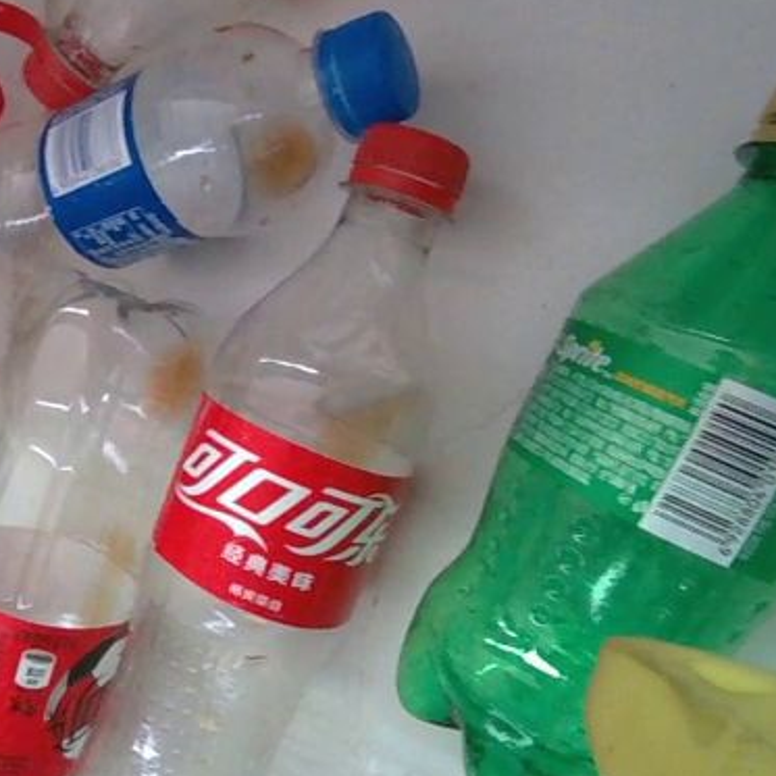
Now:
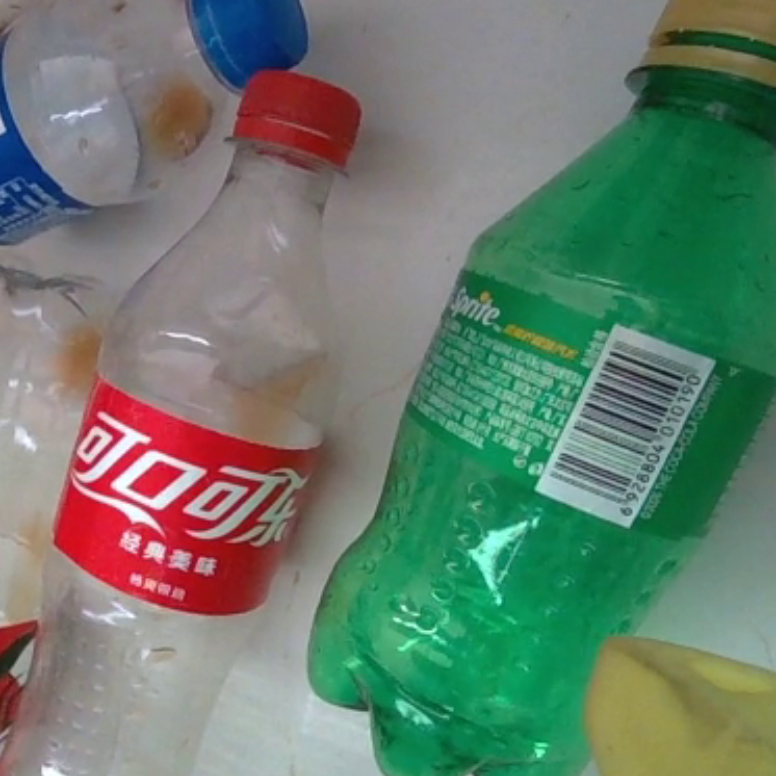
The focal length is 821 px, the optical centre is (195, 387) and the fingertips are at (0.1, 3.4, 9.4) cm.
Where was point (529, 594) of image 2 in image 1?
[626, 623]
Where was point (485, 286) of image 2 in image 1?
[595, 334]
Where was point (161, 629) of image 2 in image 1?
[255, 638]
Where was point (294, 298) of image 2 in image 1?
[395, 335]
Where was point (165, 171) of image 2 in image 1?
[272, 209]
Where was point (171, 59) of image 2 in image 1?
[291, 106]
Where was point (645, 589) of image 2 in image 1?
[737, 628]
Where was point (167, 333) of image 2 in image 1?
[276, 361]
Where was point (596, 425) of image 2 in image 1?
[700, 469]
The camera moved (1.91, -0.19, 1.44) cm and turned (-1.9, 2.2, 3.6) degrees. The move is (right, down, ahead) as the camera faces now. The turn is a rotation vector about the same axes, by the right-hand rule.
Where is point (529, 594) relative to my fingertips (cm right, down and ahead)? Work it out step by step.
Same point in image 1: (626, 623)
Lens distortion: small
With the camera's turn undone = (626, 623) rotated by (1.9, -2.2, -3.6) degrees = (596, 564)
Shift in x = 596 − 529 = 67 px
Pixels from centre = 596 − 195 = 401 px
Depth = (focal length × move right − pixels from centre × move ahead) / shift = (821 × 1.91 − 401 × 1.44) / 67 = (1568.11 − 577.44) / 67 = 990.67 / 67 = 14.8 cm
Right of the camera = (x − centre x) × depth / focal length = (529 − 195) × 14.8 / 821 = 6.0 cm
Down from the camera = (y − centre y) × depth / focal length = (594 − 387) × 14.8 / 821 = 3.7 cm
Offset = (right, down, depth) − fingertips = (6.0, 3.7, 14.8) − (0.1, 3.4, 9.4) = (5.9, 0.3, 5.4) cm
Would closing now pinch that exact spot? no
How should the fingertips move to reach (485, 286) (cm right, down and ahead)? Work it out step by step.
Same point in image 1: (595, 334)
Lens distortion: small
With the camera's turn undone = (595, 334) rotated by (1.9, -2.2, -3.6) degrees = (553, 284)
Shift in x = 553 − 485 = 68 px
Pixels from centre = 553 − 195 = 358 px
Depth = (focal length × move right − pixels from centre × move ahead) / shift = (821 × 1.91 − 358 × 1.44) / 68 = (1568.11 − 515.52) / 68 = 1052.59 / 68 = 15.5 cm
Right of the camera = (x − centre x) × depth / focal length = (485 − 195) × 15.5 / 821 = 5.5 cm
Down from the camera = (y − centre y) × depth / focal length = (286 − 387) × 15.5 / 821 = -1.9 cm
Offset = (right, down, depth) − fingertips = (5.5, -1.9, 15.5) − (0.1, 3.4, 9.4) = (5.4, -5.3, 6.1) cm
Would closing now pinch that exact spot? no
